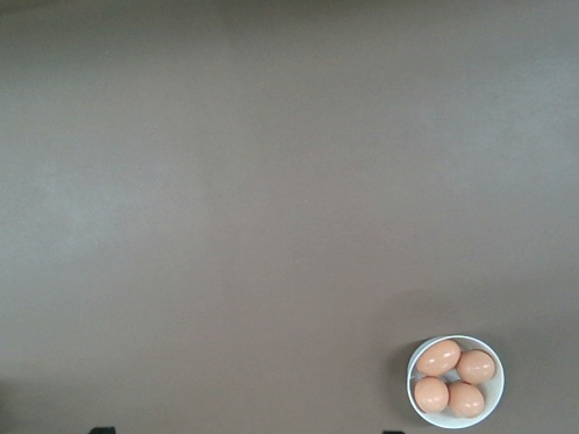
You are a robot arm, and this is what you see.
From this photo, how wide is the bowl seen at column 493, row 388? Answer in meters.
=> Approx. 0.116m.
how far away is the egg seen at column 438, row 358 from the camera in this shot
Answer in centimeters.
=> Approx. 55.2cm.
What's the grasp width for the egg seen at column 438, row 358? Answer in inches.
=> Approx. 1.4in.
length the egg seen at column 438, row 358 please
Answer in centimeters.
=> Approx. 5.7cm.
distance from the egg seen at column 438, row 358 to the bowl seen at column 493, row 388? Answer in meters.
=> Approx. 0.079m.
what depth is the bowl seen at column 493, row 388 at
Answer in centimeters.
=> Approx. 55.5cm.
